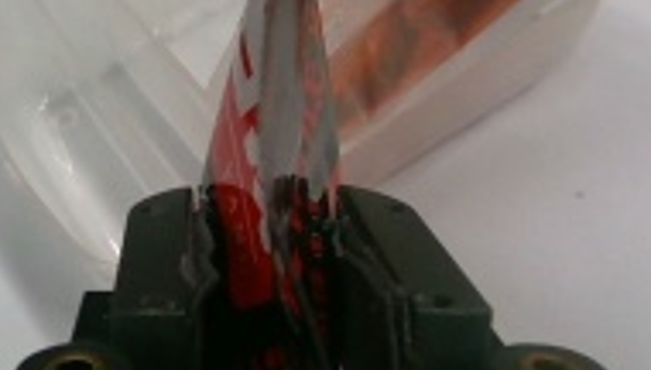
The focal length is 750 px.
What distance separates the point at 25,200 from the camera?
0.292 m.
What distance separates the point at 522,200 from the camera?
0.287 m.
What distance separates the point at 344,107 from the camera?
0.247 m.
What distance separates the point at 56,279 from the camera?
0.272 m.
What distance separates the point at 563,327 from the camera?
0.260 m.
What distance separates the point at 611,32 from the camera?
0.331 m.
